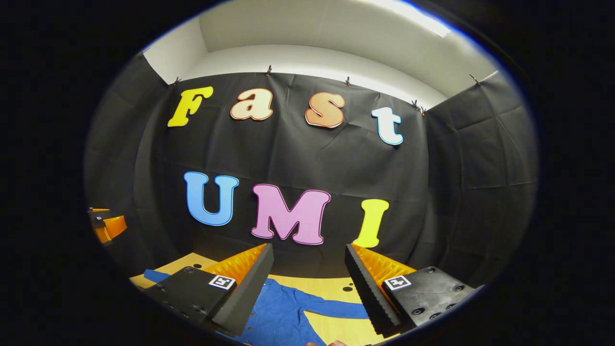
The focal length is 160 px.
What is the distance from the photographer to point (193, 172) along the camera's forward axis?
63.2 centimetres

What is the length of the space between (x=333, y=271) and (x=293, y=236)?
1.111 feet

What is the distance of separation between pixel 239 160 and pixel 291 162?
0.843 feet

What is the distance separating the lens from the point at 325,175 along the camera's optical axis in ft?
2.346

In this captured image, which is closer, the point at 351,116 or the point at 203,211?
the point at 203,211

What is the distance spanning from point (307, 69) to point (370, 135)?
67.6cm

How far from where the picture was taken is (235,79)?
683mm

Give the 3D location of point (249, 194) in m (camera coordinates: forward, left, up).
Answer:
(0.678, 0.277, -0.093)

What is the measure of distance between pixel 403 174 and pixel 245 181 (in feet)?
2.791

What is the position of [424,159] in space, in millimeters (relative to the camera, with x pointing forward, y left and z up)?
(807, -766, 129)

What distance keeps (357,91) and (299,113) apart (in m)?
0.439

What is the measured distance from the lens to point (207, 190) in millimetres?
642

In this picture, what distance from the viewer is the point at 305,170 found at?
700mm

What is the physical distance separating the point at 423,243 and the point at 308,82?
1326mm

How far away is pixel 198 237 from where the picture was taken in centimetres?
63.9

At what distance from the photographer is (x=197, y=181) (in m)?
0.635

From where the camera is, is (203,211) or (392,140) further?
(392,140)

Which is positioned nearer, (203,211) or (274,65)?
(203,211)

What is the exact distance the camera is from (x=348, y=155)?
0.737 meters

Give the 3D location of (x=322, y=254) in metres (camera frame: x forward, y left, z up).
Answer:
(0.684, -0.069, -0.446)

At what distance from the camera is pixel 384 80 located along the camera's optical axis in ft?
2.995
